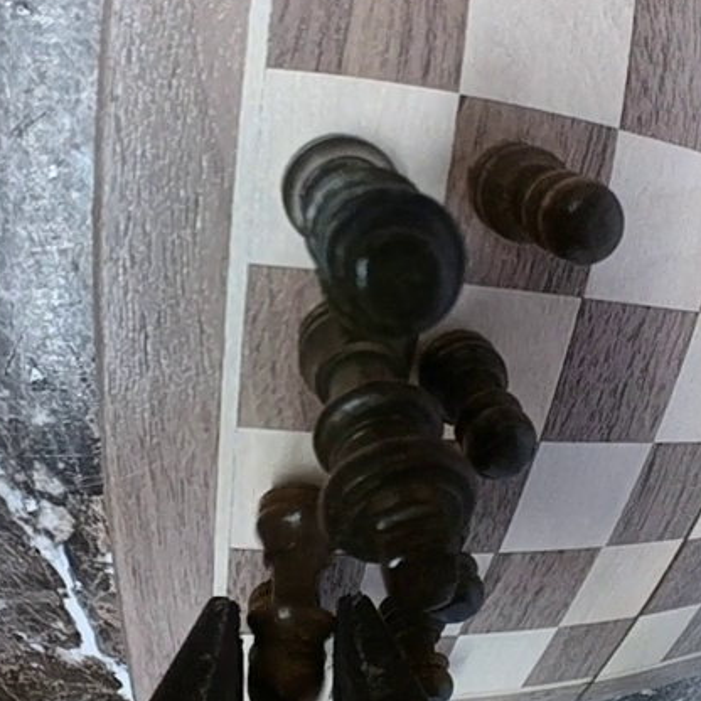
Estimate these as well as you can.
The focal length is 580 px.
the dark pawn at (x=528, y=196) range from camera ... 6.9cm
claw alignment to the dark pawn at (x=528, y=196) ... 3.1cm right, 7.3cm up
